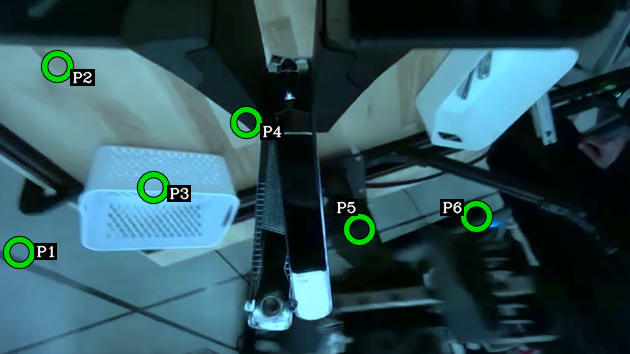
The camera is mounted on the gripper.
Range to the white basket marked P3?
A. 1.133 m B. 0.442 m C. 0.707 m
B
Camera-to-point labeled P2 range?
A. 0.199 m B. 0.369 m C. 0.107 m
B
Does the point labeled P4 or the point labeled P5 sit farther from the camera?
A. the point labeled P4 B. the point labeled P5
B
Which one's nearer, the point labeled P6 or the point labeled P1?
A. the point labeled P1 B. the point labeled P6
B
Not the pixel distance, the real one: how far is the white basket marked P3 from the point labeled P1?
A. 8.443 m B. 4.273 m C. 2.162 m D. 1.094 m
C
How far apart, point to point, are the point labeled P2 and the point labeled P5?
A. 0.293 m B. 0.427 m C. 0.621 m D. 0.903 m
B
